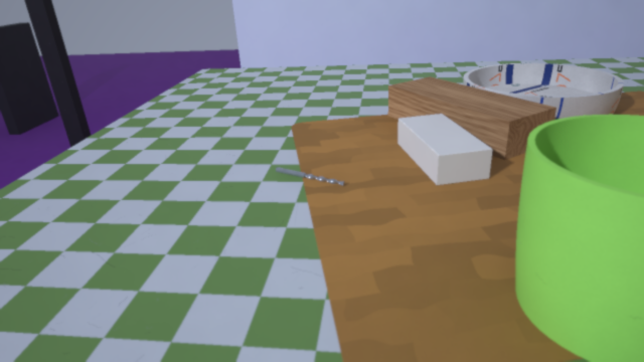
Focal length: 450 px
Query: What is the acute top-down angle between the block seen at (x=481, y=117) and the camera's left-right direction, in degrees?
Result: 60
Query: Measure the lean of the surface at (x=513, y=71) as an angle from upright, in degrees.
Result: 2
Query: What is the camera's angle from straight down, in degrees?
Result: 64
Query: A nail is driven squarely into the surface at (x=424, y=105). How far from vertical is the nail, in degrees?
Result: 90
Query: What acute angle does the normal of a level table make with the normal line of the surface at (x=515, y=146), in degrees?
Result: 90
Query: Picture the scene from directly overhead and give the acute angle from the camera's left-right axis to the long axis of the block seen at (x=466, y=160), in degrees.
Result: 80
